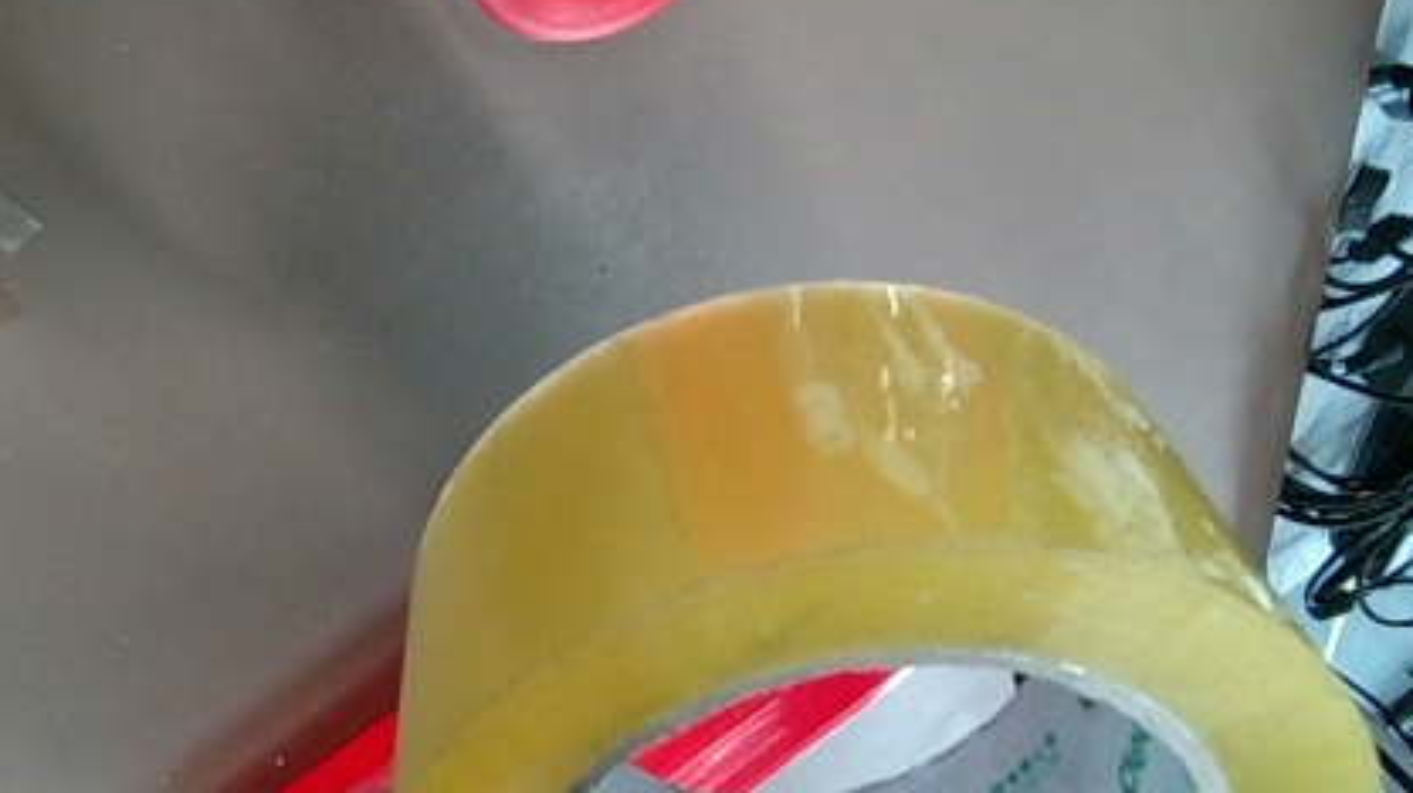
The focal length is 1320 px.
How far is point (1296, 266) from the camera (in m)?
0.642
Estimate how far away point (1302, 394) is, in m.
0.773
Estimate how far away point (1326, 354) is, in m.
0.732
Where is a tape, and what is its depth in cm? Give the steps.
Pixel: (764, 493)
Opposite edges: (403, 689), (1342, 700)
Apparent span = √((1342 − 403)² + (700 − 689)²) = 939 px
True span ≈ 9.4 cm
Distance = focal length × true span ÷ apparent span = 1320 × 9.4 ÷ 939 = 13.2 cm
